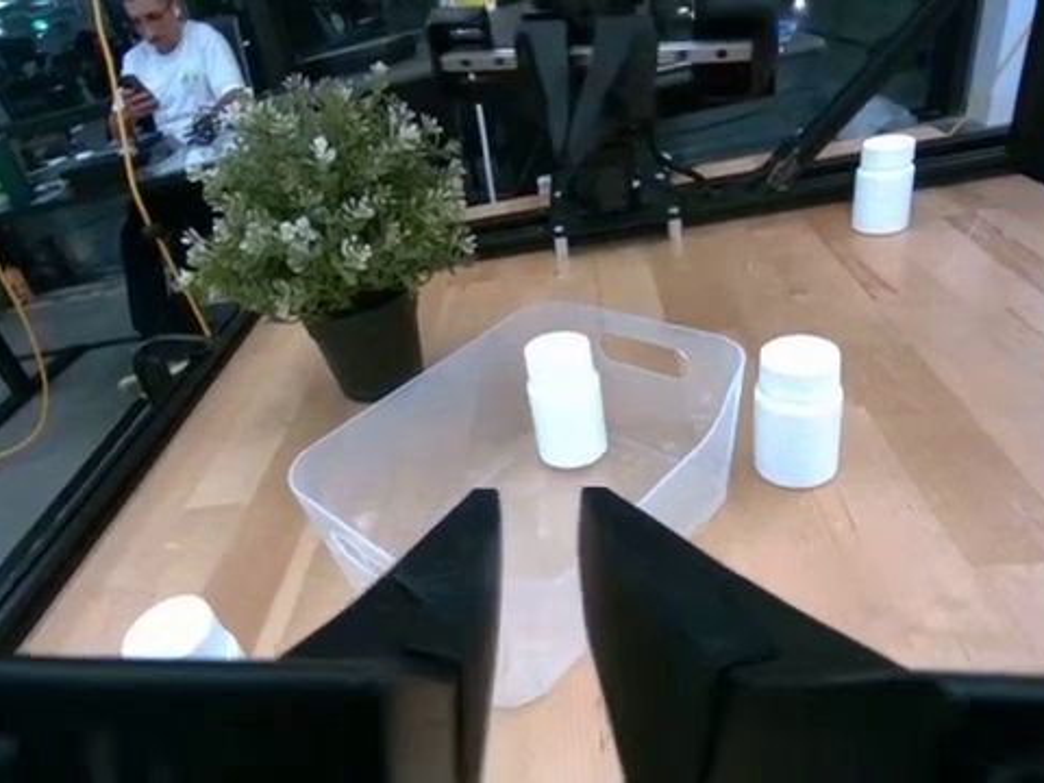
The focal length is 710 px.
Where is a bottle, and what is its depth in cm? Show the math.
Position in the image: (566, 383)
Edge pixels: (555, 332), (577, 468)
Apparent size = sqrt((577 - 555)^2 + (468 - 332)^2) = 138 px
Real size: about 7.8 cm
Depth = focal length * real size / apparent size = 710 * 7.8 / 138 = 40.1 cm
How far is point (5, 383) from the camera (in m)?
2.850
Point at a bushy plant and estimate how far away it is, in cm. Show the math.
Position in the image: (333, 185)
Edge pixels: (205, 199), (464, 199)
Apparent size = 464 - 205 = 259 px
Real size: about 16.3 cm
Depth = focal length * real size / apparent size = 710 * 16.3 / 259 = 44.7 cm
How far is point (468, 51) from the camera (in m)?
0.408
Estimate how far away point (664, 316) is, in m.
0.535
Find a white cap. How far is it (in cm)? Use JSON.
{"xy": [799, 362], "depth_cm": 33.4}
